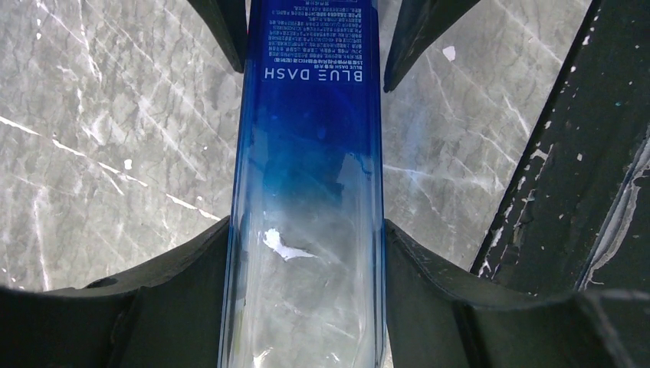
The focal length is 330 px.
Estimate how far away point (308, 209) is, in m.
0.13
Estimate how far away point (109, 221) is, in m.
0.24
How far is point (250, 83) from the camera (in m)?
0.14
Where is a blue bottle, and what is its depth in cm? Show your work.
Position in the image: (303, 321)
Opposite edges: (234, 184), (381, 184)
Size in pixels = 381 - 234 = 147 px
Actual size ≈ 5.7 cm
Depth = focal length × actual size / size in pixels = 330 × 5.7 / 147 = 12.8 cm
